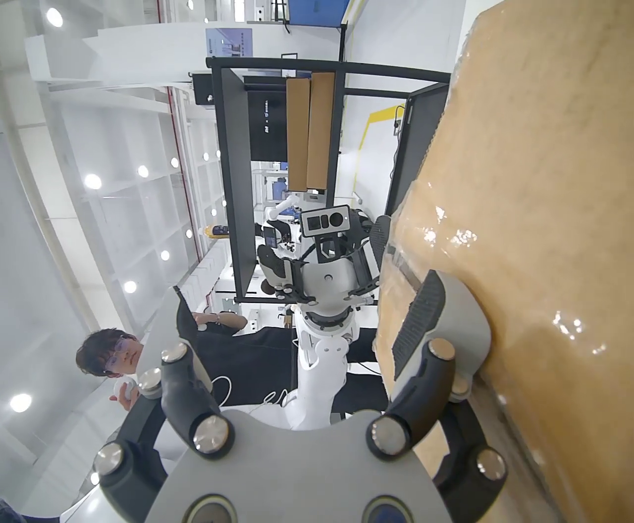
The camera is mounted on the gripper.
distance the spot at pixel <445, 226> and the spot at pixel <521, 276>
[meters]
Looks like 0.041 m.

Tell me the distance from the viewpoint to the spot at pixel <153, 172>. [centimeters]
Close to 457.9 cm.

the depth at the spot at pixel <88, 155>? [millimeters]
Roughly 3270 mm.

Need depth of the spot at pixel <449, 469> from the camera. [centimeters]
6.7 cm or so.

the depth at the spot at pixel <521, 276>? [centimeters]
Maybe 8.5 cm.

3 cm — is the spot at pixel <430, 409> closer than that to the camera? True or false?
False.

